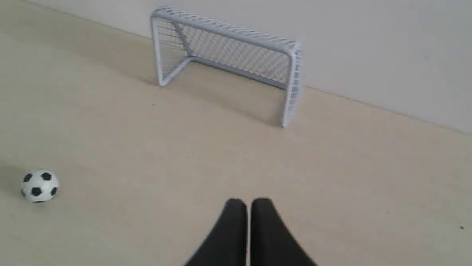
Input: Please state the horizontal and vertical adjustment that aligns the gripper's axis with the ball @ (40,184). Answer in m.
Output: You'd move 0.215 m left and 0.132 m down.
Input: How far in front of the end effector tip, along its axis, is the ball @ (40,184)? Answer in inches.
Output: The ball @ (40,184) is 10.2 in ahead.
